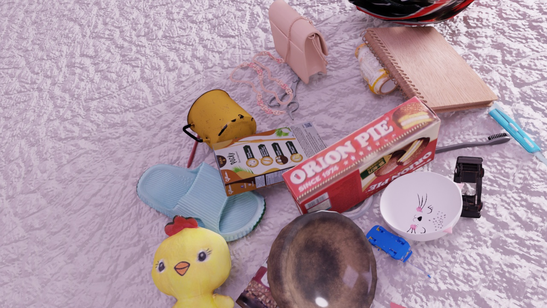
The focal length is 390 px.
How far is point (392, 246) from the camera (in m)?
0.580
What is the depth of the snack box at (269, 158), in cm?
68.4
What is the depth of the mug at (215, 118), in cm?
74.0
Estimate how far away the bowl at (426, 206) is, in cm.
59.0
